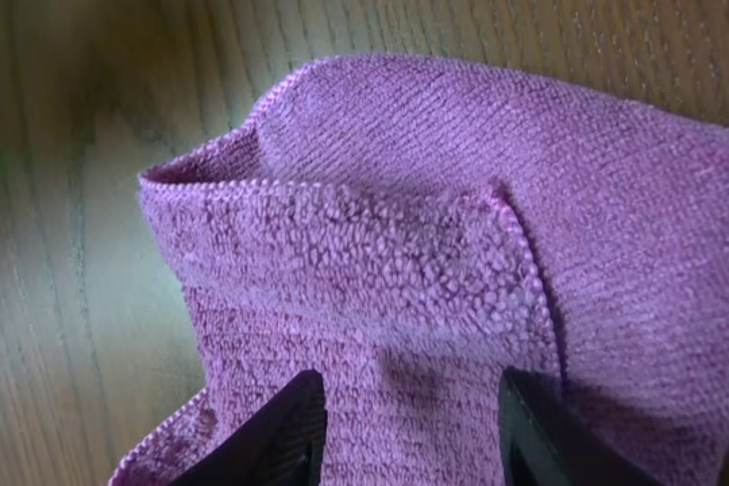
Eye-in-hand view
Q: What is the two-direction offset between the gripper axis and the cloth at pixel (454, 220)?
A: right by 10 millimeters, up by 36 millimeters
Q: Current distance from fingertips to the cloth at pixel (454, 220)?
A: 41 millimeters
